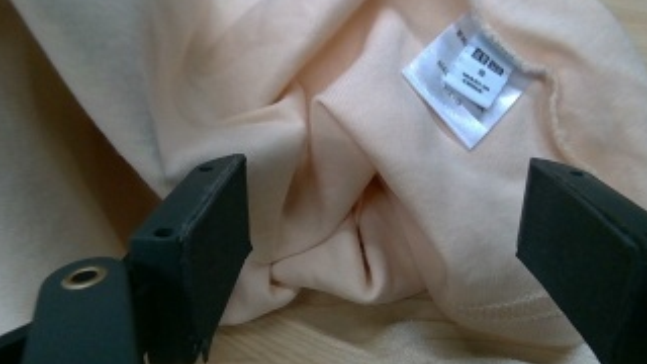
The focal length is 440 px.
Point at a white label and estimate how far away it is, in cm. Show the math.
Position in the image: (472, 104)
Opposite edges: (431, 43), (500, 114)
Span in pixels = sqrt((500 - 431)^2 + (114 - 43)^2) = 99 px
Physical span ≈ 3.0 cm
Distance from the camera = focal length * physical span / span in pixels = 440 * 3.0 / 99 = 13.3 cm
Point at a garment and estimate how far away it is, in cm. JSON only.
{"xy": [233, 21], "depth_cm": 16.0}
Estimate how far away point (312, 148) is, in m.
0.130
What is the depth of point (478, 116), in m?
0.131
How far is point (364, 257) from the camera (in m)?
0.144
